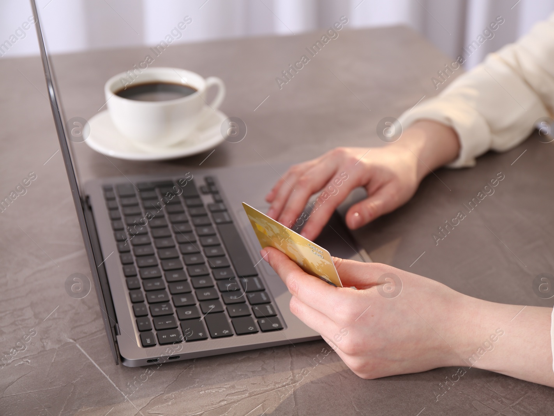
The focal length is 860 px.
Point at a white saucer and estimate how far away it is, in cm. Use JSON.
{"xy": [136, 151], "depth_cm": 87.3}
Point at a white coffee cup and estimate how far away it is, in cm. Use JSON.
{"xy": [160, 112], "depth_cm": 85.4}
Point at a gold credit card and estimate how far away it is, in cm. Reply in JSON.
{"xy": [293, 246], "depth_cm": 64.4}
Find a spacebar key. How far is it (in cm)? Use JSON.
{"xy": [236, 250], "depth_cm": 74.2}
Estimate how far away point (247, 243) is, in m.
0.75
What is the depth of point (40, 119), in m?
0.96
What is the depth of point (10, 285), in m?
0.71
